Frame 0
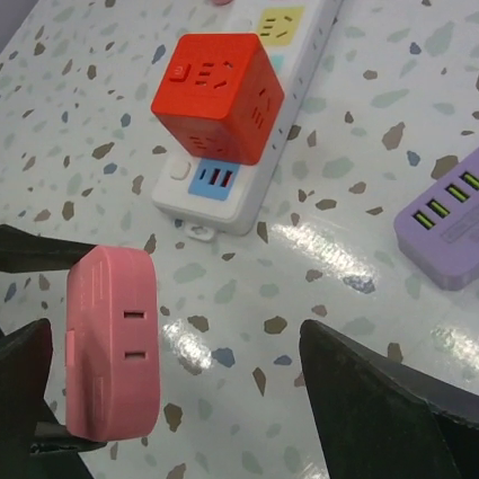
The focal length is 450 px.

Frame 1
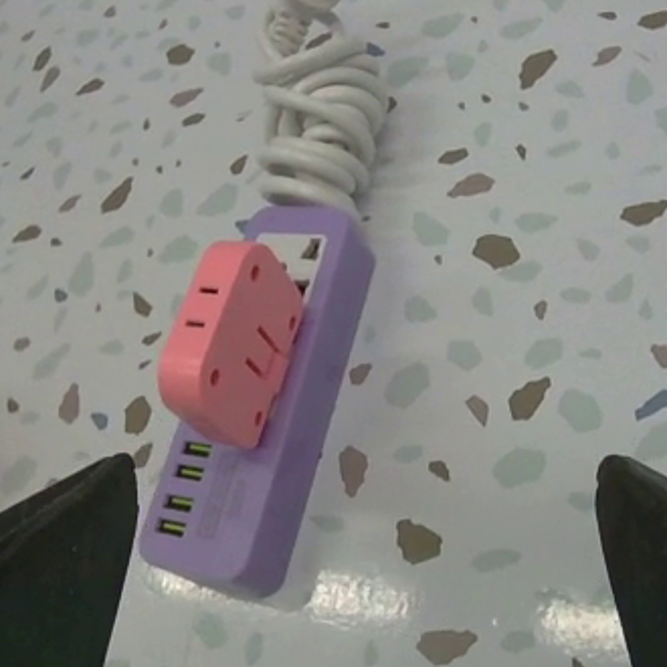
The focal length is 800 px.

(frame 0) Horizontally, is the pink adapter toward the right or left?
left
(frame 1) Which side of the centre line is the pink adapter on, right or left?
left
